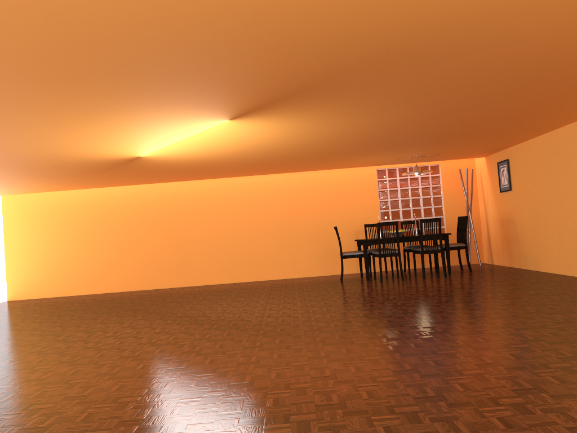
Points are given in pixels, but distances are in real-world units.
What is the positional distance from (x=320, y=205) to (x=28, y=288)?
5.07 metres

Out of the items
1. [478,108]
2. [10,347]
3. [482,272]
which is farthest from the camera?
[482,272]

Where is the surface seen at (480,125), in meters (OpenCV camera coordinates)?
(2.01, -0.95, 5.23)

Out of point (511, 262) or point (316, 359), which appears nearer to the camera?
point (316, 359)

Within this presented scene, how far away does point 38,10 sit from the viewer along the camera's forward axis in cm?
201

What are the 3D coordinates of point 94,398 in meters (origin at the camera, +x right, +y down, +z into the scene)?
(-0.97, 0.91, 2.50)

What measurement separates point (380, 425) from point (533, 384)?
2.61 ft

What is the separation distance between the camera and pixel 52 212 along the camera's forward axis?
839 centimetres

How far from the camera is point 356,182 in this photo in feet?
27.5

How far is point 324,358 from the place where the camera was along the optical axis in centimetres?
293

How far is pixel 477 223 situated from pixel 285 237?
127 inches

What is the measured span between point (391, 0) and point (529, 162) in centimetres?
516

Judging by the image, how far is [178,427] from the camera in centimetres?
201

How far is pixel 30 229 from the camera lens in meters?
8.38

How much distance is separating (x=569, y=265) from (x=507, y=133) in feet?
5.54

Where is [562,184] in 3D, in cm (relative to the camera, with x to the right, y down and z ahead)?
(319, -37, 581)

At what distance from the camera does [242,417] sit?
2067 millimetres

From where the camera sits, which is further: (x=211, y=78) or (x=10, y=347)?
(x=10, y=347)

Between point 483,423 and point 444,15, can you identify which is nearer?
point 483,423

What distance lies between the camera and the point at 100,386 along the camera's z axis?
2.70m

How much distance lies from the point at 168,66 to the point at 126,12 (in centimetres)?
67

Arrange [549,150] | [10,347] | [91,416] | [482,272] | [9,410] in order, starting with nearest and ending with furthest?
1. [91,416]
2. [9,410]
3. [10,347]
4. [549,150]
5. [482,272]

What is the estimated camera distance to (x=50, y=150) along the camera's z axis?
15.6 feet
